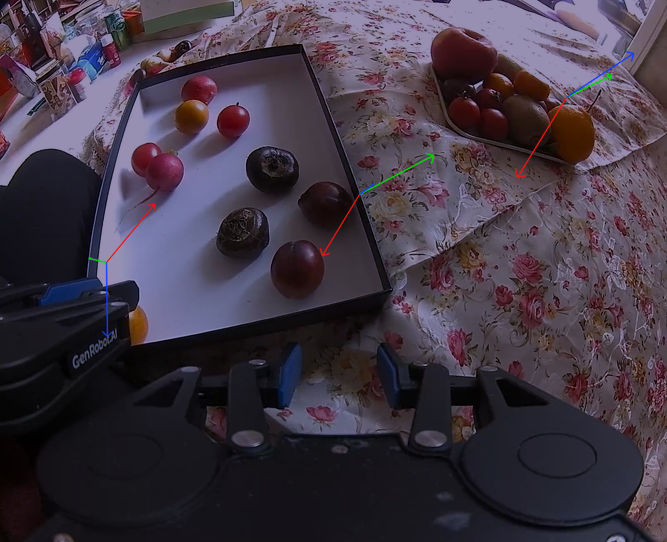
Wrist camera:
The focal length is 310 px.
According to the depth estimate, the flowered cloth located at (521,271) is 22.5 cm from the camera.
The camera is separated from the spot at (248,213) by 22.6 cm.
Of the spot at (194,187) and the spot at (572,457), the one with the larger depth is the spot at (194,187).
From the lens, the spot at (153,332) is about 20.5 cm away.
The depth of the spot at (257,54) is 30.0 cm.
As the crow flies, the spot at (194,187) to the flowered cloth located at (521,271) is 29.6 cm.
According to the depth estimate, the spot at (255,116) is 29.5 cm from the camera.
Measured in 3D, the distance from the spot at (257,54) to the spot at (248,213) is 23.6 cm.
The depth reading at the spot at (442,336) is 20.7 cm.
